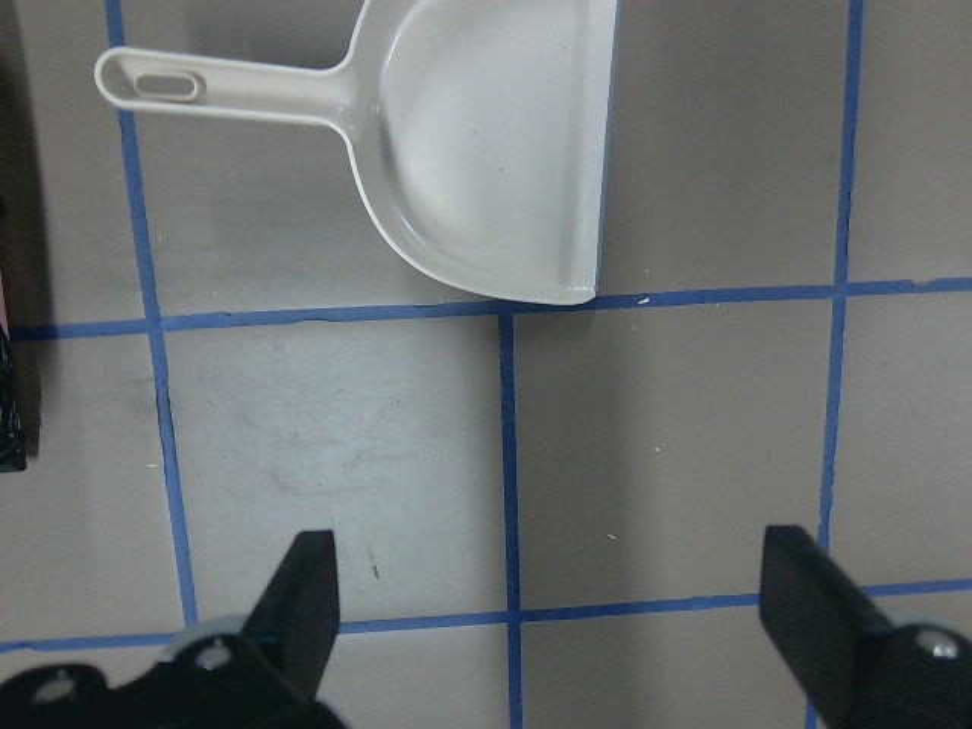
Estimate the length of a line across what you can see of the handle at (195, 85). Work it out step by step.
Real size ≈ 13.6 cm
Endpoints: (97, 79), (354, 97)
Apparent size = √((354 - 97)² + (97 - 79)²) = 258 px
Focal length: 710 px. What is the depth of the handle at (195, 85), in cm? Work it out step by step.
Distance = focal length × real size / apparent size = 710 × 13.6 / 258 = 37.4 cm
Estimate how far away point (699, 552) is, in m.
0.535
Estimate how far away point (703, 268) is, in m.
0.494
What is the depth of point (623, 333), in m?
0.499
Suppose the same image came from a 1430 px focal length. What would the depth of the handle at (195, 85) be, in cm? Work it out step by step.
Distance = focal length × real size / apparent size = 1430 × 13.6 / 258 = 75.4 cm
